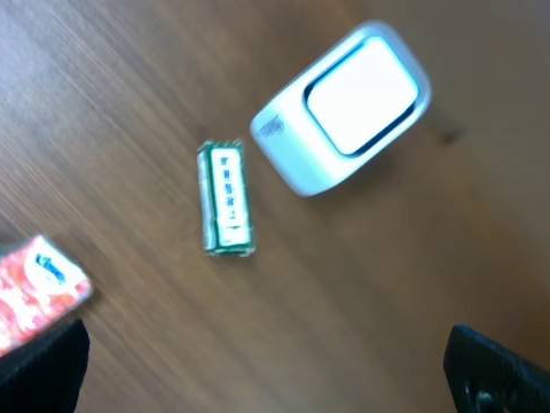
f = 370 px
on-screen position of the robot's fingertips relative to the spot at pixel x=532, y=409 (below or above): above
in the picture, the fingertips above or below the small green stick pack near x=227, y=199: below
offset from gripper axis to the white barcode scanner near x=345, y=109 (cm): right: 6 / up: 2
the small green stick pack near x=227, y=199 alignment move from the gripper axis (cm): left: 3 / down: 5
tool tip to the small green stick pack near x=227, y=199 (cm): 22
